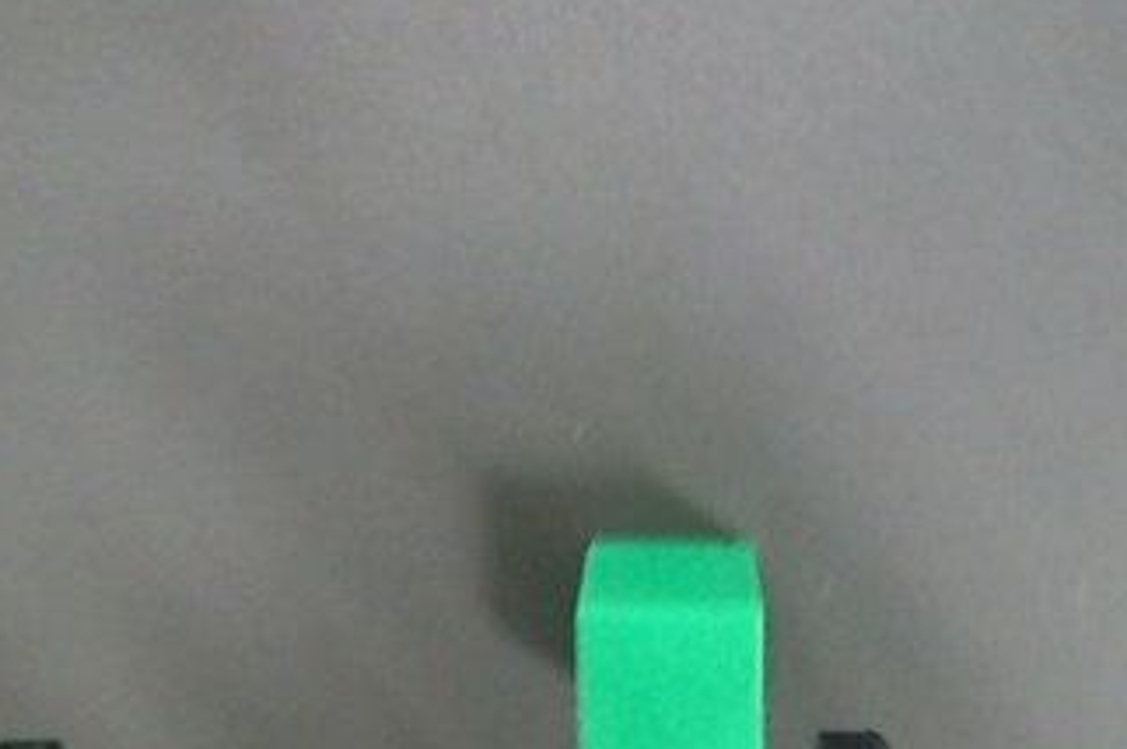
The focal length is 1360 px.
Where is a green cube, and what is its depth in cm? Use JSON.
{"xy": [673, 603], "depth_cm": 25.1}
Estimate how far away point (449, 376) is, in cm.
27.5
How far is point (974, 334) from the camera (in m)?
0.264
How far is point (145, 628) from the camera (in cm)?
29.1
